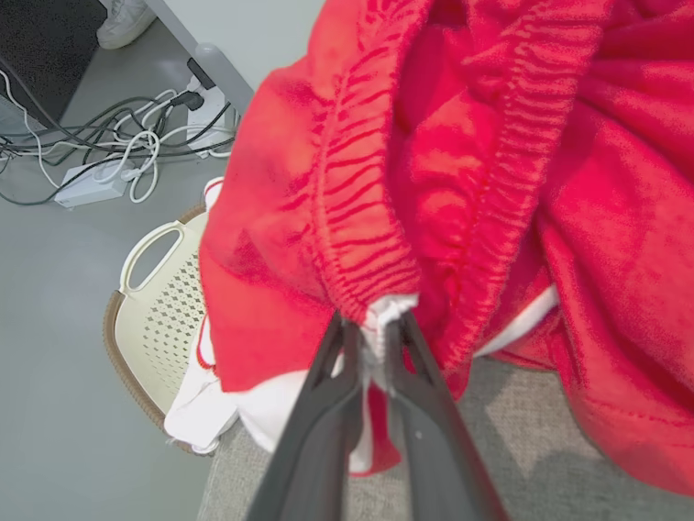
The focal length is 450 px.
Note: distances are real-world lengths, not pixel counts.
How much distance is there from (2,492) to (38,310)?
1.363 ft

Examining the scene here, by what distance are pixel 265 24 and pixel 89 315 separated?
2.366ft

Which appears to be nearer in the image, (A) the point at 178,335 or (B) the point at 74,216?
(A) the point at 178,335

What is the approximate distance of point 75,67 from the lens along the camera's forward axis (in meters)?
1.421

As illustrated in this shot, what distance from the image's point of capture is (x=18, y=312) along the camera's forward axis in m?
1.097

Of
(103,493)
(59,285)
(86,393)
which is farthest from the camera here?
(59,285)

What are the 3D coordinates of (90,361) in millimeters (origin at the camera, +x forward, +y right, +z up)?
(902, -500, -199)

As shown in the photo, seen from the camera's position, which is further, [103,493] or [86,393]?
[86,393]

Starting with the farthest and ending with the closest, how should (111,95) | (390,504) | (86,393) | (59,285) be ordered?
(111,95), (59,285), (86,393), (390,504)

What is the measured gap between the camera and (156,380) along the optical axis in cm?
58.7

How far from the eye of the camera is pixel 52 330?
100.7cm

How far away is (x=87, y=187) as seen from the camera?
1171 mm

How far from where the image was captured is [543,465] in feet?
0.394

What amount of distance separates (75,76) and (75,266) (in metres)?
0.700

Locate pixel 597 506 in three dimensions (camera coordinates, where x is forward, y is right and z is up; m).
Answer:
(0.109, 0.066, -0.065)

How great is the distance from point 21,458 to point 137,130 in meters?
0.770

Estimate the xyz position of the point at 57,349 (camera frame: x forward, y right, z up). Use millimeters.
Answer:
(969, -605, -186)

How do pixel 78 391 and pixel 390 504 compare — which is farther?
pixel 78 391

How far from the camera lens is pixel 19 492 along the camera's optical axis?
78.2 centimetres

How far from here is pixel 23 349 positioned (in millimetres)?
1025

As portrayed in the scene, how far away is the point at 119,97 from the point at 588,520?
57.38 inches

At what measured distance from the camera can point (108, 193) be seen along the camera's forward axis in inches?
44.34

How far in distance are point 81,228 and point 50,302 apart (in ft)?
0.623
